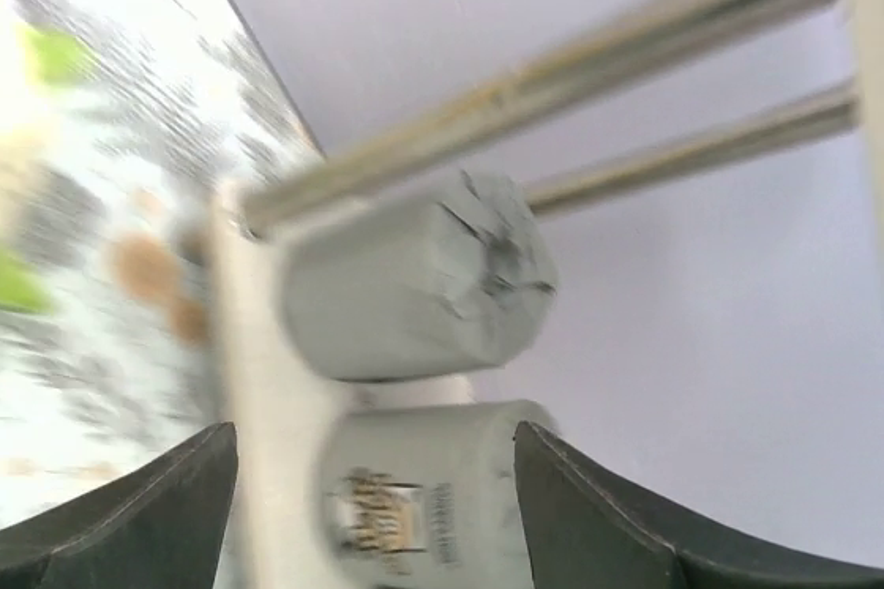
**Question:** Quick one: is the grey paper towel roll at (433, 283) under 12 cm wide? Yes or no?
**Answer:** yes

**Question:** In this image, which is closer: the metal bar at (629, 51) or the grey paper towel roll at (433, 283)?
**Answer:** The metal bar, by the look of it.

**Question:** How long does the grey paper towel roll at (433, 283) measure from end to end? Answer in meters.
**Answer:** I'd guess 0.150 m.

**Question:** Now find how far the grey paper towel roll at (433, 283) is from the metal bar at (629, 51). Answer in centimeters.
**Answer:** Roughly 11.9 cm in a straight line.

